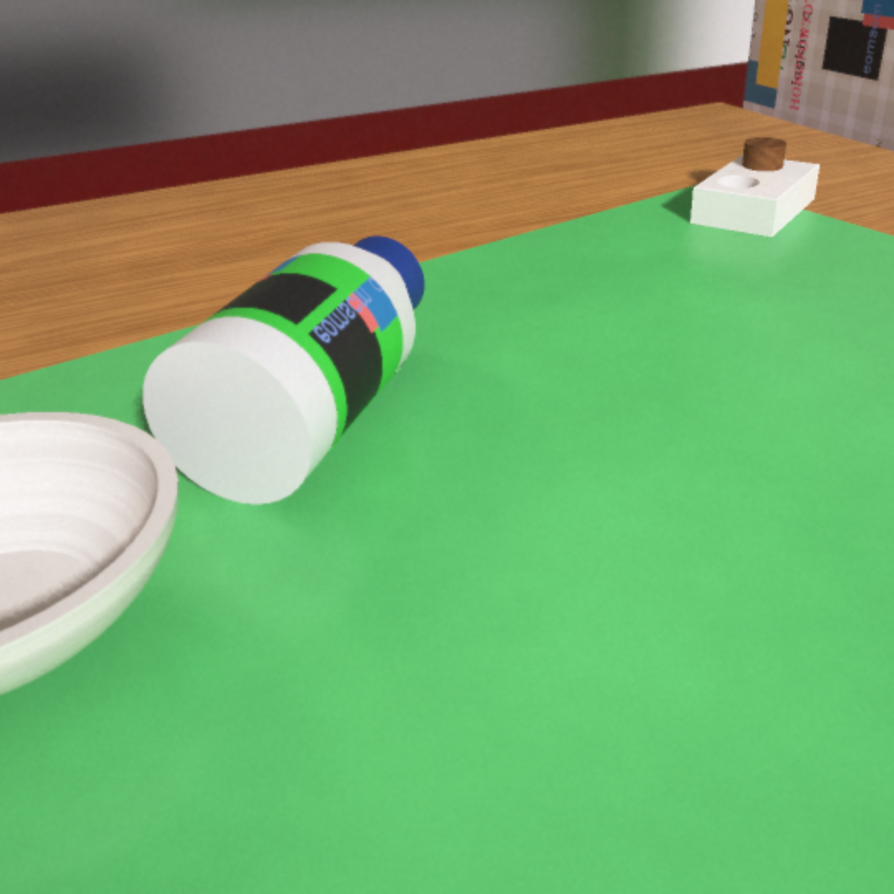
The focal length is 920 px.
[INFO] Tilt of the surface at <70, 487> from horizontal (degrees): 50 deg
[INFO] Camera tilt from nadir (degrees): 58 deg
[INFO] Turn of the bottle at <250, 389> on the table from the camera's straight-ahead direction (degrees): 22 deg
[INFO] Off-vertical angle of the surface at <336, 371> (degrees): 20 deg
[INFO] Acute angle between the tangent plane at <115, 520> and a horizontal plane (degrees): 46 deg
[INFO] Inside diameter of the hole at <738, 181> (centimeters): 2.0 cm
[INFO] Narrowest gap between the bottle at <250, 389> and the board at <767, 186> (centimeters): 16.9 cm
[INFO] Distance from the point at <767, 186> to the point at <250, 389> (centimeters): 28.6 cm
